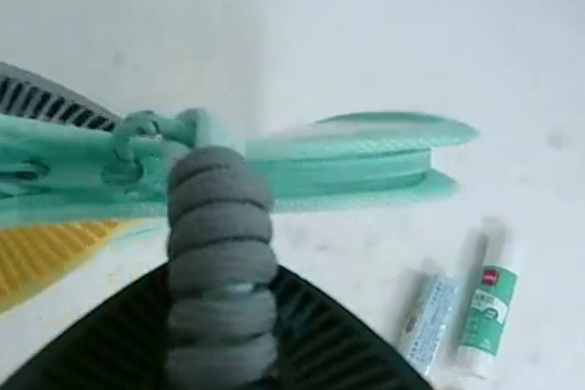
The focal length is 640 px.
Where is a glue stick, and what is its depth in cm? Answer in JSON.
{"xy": [489, 309], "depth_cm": 36.3}
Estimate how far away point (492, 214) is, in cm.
39.1
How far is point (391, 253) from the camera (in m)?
0.369
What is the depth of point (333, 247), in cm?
36.0
